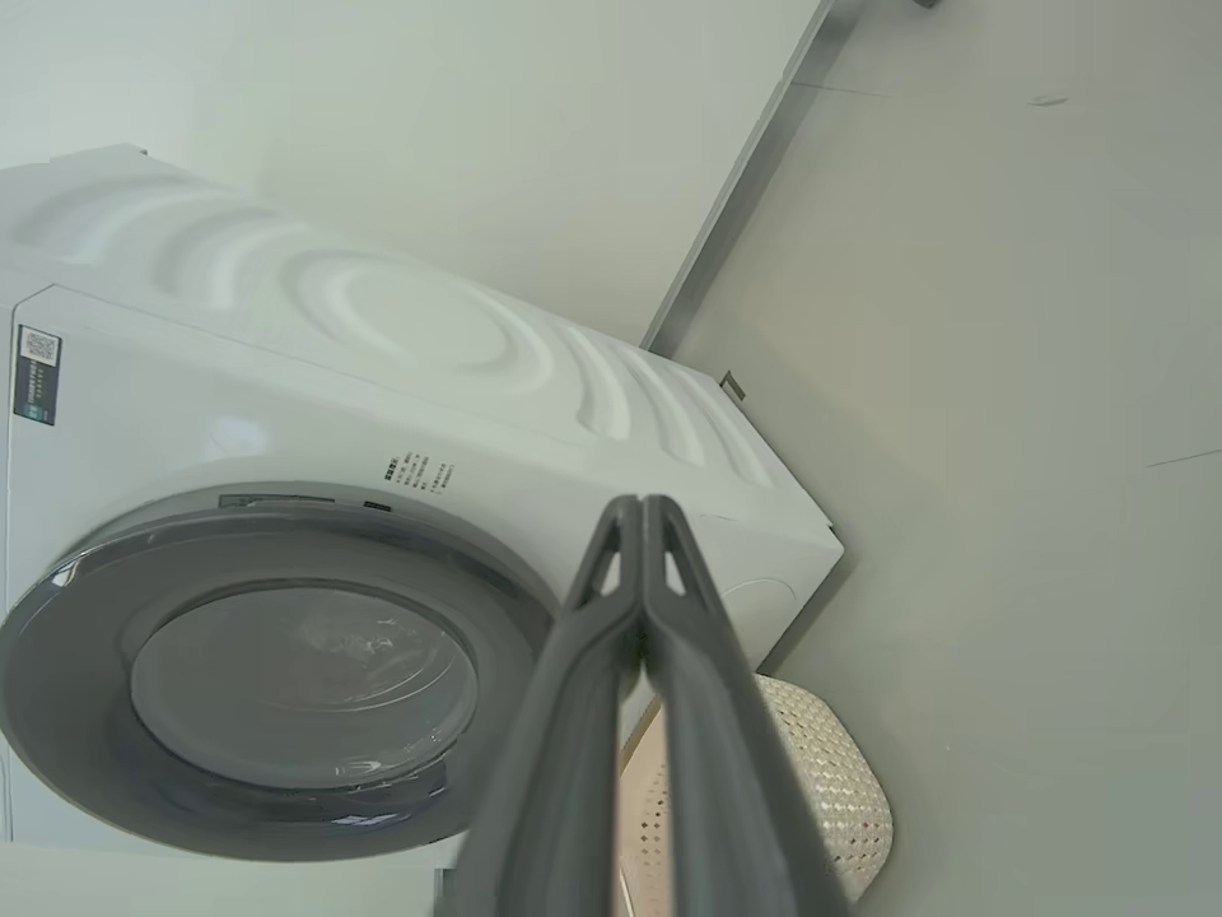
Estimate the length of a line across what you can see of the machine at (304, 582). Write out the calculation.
Real size ≈ 61.3 cm
Endpoints: (276, 862), (339, 234)
Size in pixels = √((339 - 276)² + (862 - 234)²) = 631 px
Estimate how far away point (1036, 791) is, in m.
0.44
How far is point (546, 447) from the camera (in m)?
0.51
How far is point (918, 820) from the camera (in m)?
0.51
